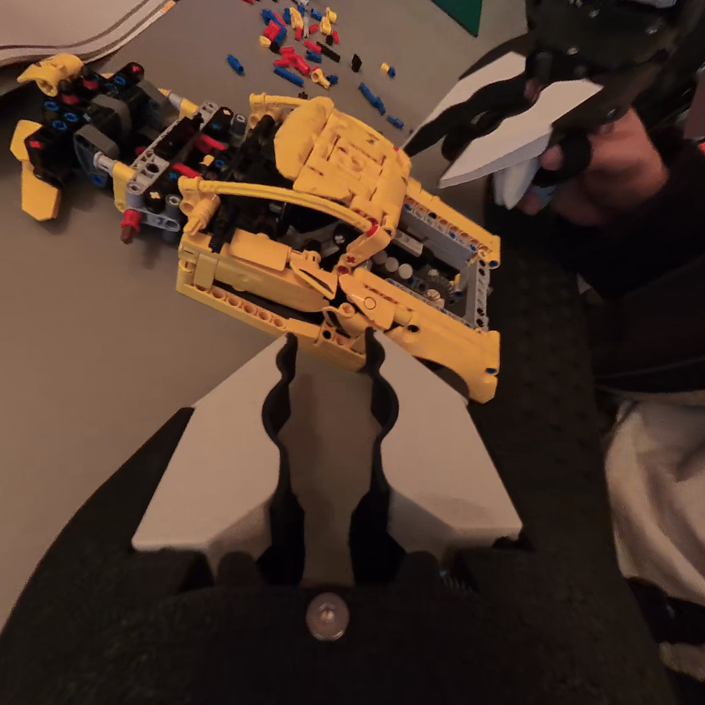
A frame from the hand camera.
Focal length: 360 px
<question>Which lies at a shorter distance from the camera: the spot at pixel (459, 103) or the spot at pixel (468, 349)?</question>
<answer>spot at pixel (468, 349)</answer>
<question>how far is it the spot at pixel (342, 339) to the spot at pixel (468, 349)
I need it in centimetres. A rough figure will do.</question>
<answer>6</answer>
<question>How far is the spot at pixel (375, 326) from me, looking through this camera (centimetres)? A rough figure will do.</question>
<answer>16</answer>
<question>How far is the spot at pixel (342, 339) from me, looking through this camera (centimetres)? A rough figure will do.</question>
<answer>18</answer>
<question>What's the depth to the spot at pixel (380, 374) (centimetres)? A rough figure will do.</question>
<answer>11</answer>
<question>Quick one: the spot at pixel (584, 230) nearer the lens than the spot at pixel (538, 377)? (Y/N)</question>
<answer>N.</answer>
